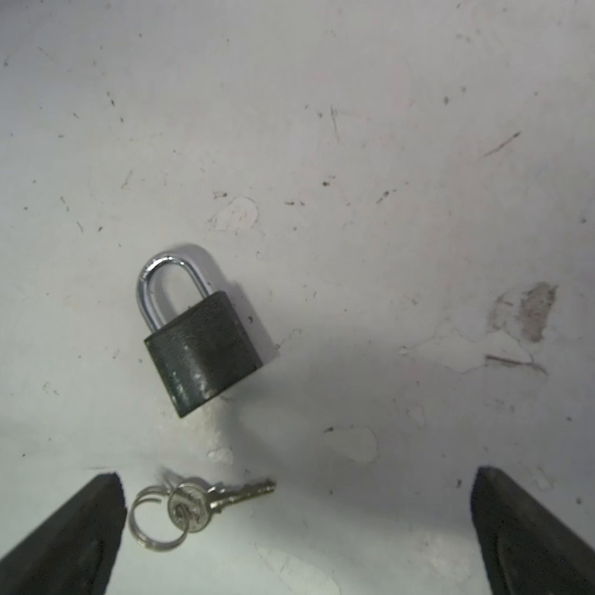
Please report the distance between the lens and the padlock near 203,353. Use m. 0.121 m
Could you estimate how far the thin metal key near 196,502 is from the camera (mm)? 132 mm
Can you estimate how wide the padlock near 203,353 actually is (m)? 0.032 m
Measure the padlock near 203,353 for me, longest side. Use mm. 50 mm
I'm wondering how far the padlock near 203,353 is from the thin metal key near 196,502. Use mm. 53 mm
